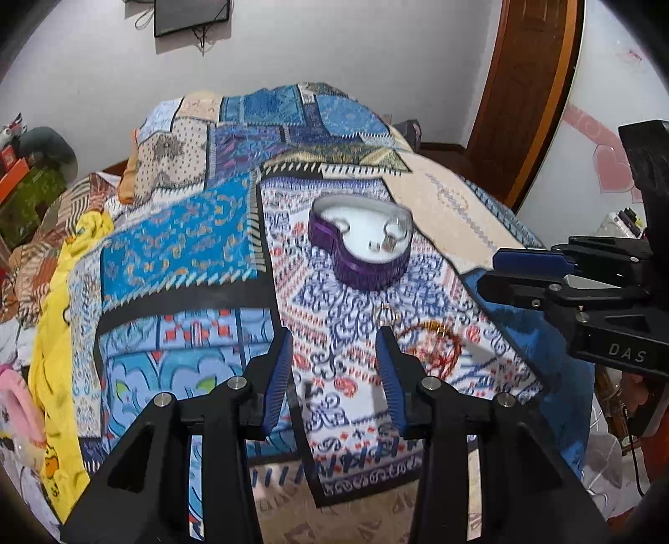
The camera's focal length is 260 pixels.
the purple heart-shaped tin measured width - 96 mm
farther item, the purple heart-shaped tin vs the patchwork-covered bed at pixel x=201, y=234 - The patchwork-covered bed
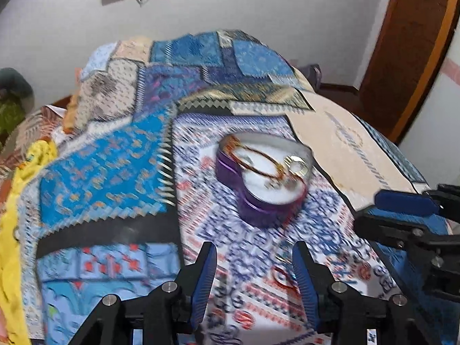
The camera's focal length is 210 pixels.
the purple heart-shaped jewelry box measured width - 89 mm
